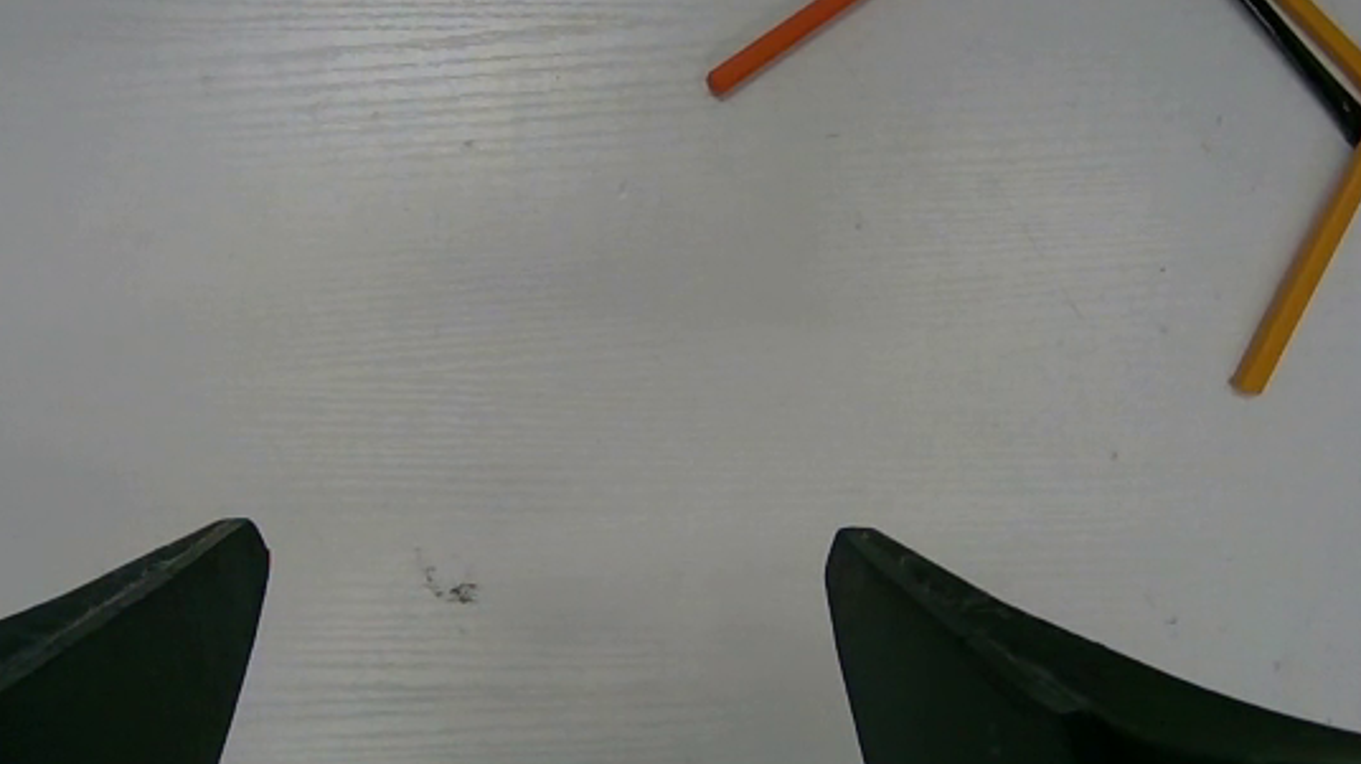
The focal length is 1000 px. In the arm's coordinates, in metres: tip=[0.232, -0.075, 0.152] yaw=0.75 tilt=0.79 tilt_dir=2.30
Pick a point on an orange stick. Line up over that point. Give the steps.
Orange stick: at (740, 67)
Spot straight below the gripper: (553, 447)
Gap right in the image ≈ 0.051 m
Gap up in the image ≈ 0.107 m
Image right, in the arm's axes = (cos(yaw), sin(yaw)) = (cos(0.75), sin(0.75)) = (0.732, 0.682)
Image up, in the arm's axes = (-sin(yaw), cos(yaw)) = (-0.682, 0.732)
Move = gap right * image right + gap up * image up = 0.051 * (0.732, 0.682) + 0.107 * (-0.682, 0.732) = (-0.036, 0.113) m
Goal = tip + move = (0.232, -0.075) + (-0.036, 0.113) = (0.196, 0.038) m
Length of the move = sqrt((-0.036)^2 + 0.113^2) = 0.119 m
Lined up before the move (within 0.02 m)? 0.119 >= 0.02, so no
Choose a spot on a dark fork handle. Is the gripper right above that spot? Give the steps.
Dark fork handle: at (1344, 110)
Spot straight below the gripper: (553, 447)
Gap right in the image ≈ 0.219 m
Gap up in the image ≈ 0.096 m
Image right, in the arm's axes = (cos(yaw), sin(yaw)) = (cos(0.75), sin(0.75)) = (0.732, 0.682)
Image up, in the arm's axes = (-sin(yaw), cos(yaw)) = (-0.682, 0.732)
Move = gap right * image right + gap up * image up = 0.219 * (0.732, 0.682) + 0.096 * (-0.682, 0.732) = (0.095, 0.220) m
Goal = tip + move = (0.232, -0.075) + (0.095, 0.220) = (0.327, 0.145) m
Length of the move = sqrt(0.095^2 + 0.220^2) = 0.240 m
Lined up (within 0.02 m)? 0.240 >= 0.02, so no
